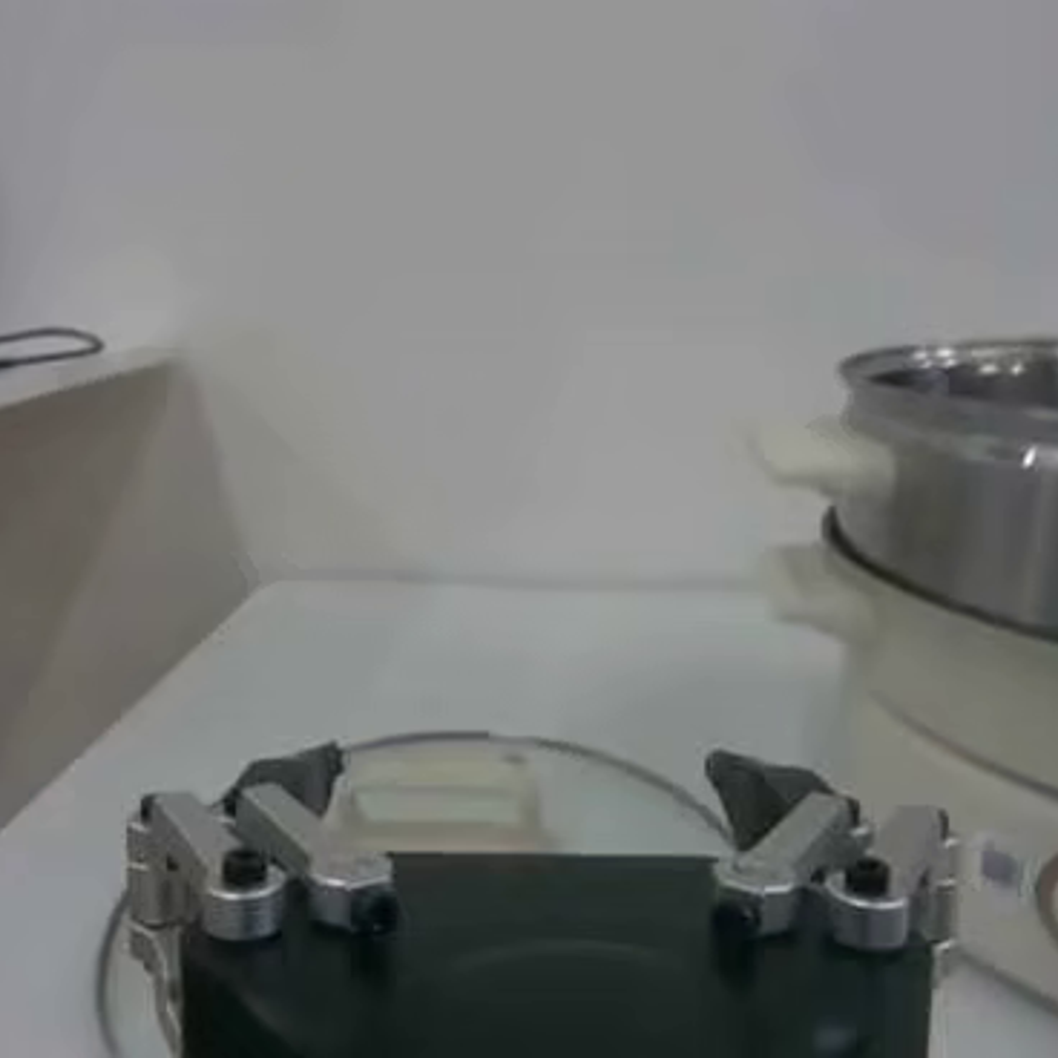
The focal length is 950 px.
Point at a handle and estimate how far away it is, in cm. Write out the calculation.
Pixel: (817, 458)
Edge pixels: (757, 458), (889, 458)
Span in the image = 889 − 757 = 132 px
Real span ≈ 5.1 cm
Depth = focal length × real span ÷ span in the image = 950 × 5.1 ÷ 132 = 36.7 cm
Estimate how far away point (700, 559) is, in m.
0.771
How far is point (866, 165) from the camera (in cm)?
67.7
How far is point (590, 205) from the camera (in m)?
0.717
